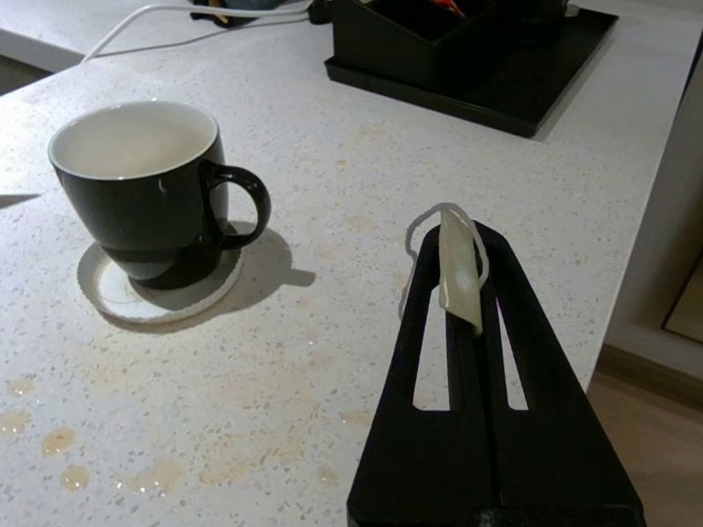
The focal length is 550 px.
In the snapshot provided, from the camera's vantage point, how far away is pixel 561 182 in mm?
464

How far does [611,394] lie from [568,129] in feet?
2.738

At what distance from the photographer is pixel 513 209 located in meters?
0.437

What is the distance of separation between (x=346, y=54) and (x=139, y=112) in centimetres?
27.6

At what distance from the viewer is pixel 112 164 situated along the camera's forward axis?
0.351 meters

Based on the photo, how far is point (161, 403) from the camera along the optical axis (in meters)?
0.319

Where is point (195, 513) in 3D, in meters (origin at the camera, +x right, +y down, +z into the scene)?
(-0.073, 0.119, 0.271)

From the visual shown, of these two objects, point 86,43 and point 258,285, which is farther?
point 86,43

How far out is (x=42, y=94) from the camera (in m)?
0.587

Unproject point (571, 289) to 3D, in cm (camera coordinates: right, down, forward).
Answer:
(15.3, 1.8, 37.3)

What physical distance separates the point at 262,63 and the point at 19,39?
0.305 metres

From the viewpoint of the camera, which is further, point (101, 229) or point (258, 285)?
point (258, 285)

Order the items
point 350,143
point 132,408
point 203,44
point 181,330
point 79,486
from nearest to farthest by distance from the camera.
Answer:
point 79,486 < point 132,408 < point 181,330 < point 350,143 < point 203,44

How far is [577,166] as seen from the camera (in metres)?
0.481

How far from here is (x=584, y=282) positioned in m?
0.377

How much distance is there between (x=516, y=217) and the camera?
0.430 metres

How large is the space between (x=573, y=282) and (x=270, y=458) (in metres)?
0.233

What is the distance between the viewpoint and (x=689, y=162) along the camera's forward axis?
89.2 centimetres

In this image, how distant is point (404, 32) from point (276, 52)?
0.193 m

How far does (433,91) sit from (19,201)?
369 millimetres

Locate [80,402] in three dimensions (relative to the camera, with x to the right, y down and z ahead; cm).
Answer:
(-14.8, 7.6, 32.0)

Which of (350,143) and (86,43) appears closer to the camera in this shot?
(350,143)

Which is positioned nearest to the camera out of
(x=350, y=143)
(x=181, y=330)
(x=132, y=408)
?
(x=132, y=408)
